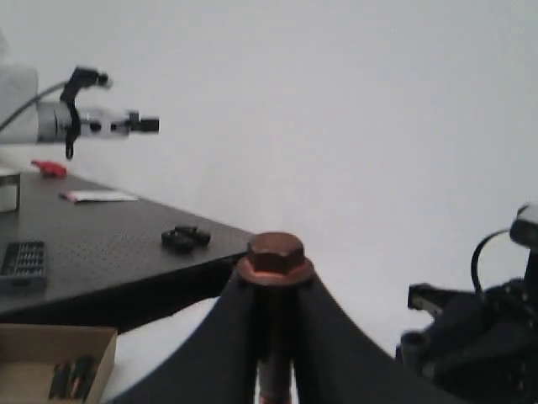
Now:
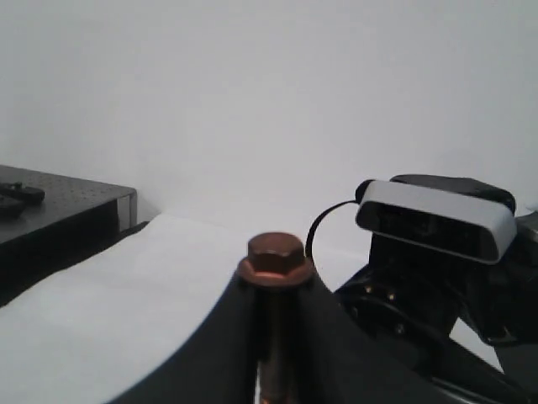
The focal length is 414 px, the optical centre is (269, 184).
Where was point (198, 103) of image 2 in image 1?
[331, 174]
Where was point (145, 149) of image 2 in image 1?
[286, 209]
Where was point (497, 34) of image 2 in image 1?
out of view
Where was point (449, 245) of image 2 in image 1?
moved
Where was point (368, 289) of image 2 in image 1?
moved
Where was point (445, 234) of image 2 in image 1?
moved
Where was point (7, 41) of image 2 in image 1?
[202, 125]
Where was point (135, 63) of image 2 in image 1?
[285, 142]
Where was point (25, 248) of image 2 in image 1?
[190, 275]
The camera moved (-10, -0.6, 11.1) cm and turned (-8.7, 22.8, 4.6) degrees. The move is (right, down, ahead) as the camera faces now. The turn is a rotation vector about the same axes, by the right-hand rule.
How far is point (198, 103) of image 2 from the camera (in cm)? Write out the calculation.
In image 1: (331, 174)
Lens distortion: small
With the camera's turn undone = (331, 174) rotated by (8.7, -22.8, -4.6) degrees = (159, 110)
Shift in x = 159 - 198 = -39 px
Pixels from centre = 159 - 269 = -110 px
Depth = (focal length × move right - pixels from centre × move ahead) / shift = (414 × (-10) - (-110) × 11.1) / (-39) = (-4140 - (-1221)) / (-39) = -2919 / (-39) = 74.8 cm
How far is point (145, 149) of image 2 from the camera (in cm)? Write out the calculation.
In image 1: (286, 209)
Lens distortion: small
With the camera's turn undone = (286, 209) rotated by (8.7, -22.8, -4.6) degrees = (114, 150)
Shift in x = 114 - 145 = -31 px
Pixels from centre = 114 - 269 = -155 px
Depth = (focal length × move right - pixels from centre × move ahead) / shift = (414 × (-10) - (-155) × 11.1) / (-31) = (-4140 - (-1720.5)) / (-31) = -2419.5 / (-31) = 78.0 cm
